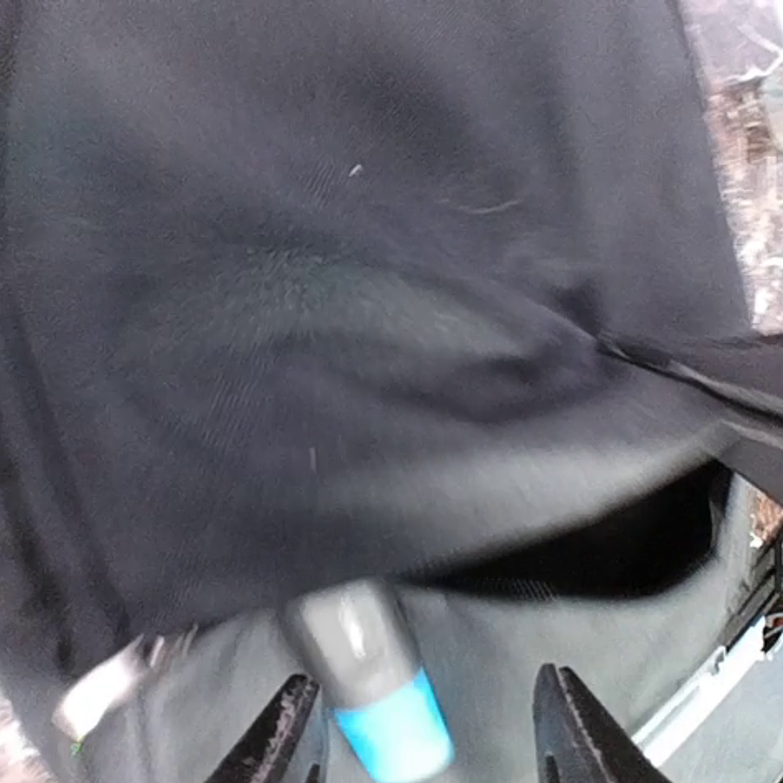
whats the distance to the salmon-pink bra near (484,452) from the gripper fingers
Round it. I can't see the salmon-pink bra here.
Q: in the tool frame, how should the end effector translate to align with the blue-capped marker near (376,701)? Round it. 0.01 m to the left; 0.04 m down
